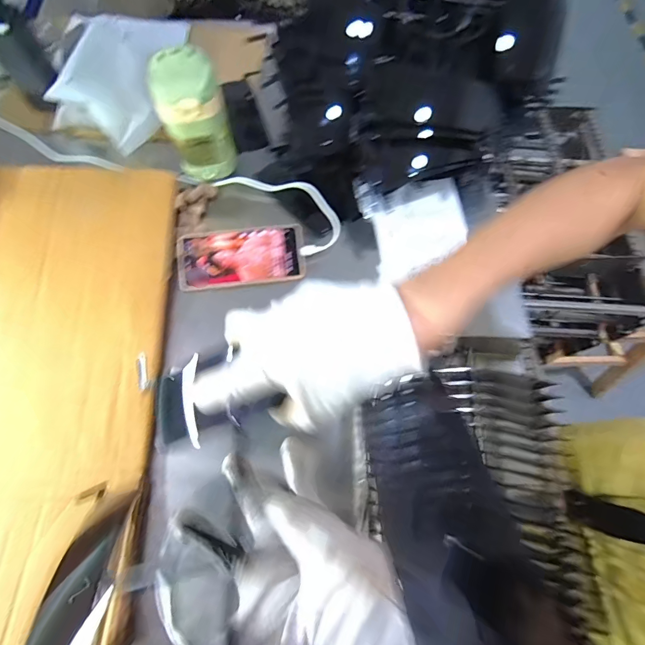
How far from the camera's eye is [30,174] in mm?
519

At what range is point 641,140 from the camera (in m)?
1.818

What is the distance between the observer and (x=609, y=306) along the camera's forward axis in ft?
1.982

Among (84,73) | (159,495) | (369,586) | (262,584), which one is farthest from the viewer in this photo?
(84,73)

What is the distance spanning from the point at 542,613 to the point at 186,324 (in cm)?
44.5

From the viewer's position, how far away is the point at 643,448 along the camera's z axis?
36.0 centimetres

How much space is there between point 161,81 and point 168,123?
0.158ft

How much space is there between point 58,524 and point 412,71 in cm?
64.8

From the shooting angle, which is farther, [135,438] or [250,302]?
[250,302]

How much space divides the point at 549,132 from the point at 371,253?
0.429 metres

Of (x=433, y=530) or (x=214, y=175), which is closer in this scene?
(x=433, y=530)

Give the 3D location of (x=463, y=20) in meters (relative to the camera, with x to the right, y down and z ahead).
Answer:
(0.169, -0.361, 0.449)

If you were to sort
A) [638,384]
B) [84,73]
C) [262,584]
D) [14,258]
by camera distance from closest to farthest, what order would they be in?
[262,584] < [14,258] < [84,73] < [638,384]

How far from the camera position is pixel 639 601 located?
1.032 feet

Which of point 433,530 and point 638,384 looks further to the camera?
point 638,384

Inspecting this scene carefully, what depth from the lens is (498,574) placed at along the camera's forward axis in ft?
0.794

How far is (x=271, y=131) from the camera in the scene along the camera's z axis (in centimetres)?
60.1

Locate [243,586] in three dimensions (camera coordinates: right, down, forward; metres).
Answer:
(-0.043, 0.141, 0.202)

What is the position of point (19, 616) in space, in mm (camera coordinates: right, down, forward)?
(-276, 268, 342)

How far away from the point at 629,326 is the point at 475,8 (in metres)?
0.537

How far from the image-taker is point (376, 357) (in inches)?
9.75

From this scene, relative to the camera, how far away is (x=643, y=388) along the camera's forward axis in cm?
145.1

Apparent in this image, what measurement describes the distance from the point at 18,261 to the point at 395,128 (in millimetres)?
500
